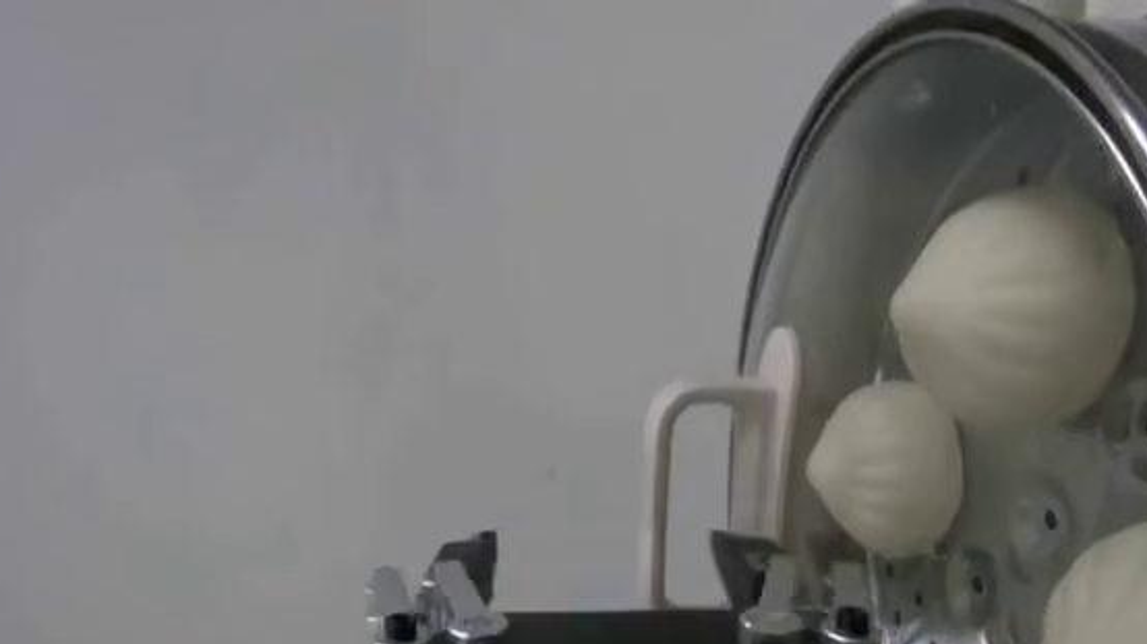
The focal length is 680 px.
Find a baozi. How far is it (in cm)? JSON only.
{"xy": [1011, 305], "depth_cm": 19.5}
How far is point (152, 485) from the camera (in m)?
0.552
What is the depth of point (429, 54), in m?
0.513
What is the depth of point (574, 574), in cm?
55.6
